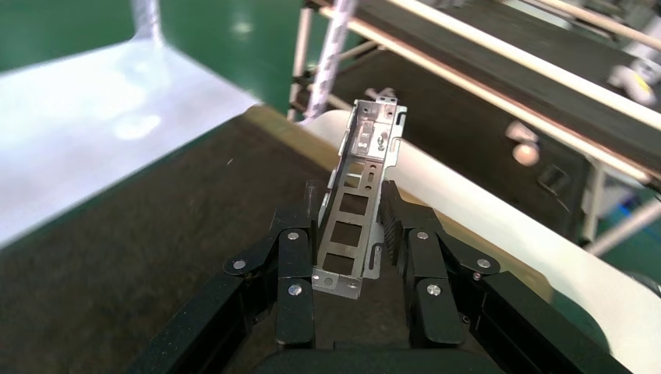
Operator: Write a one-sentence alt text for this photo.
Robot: A black two-fingered gripper is positioned around a silver bracket with rectangular cutouts, above a dark work surface.
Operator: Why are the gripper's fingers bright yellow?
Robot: The gripper's fingers are not yellow; they are black.
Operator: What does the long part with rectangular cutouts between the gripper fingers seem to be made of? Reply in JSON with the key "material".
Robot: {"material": "metal"}
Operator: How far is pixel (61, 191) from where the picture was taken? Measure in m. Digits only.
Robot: 0.451
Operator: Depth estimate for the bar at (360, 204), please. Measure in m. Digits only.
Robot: 0.168
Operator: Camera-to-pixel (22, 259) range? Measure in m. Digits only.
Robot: 0.295
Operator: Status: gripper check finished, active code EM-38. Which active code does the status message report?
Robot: The status message reports the active code EM-38.
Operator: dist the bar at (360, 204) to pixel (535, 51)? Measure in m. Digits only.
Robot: 1.062
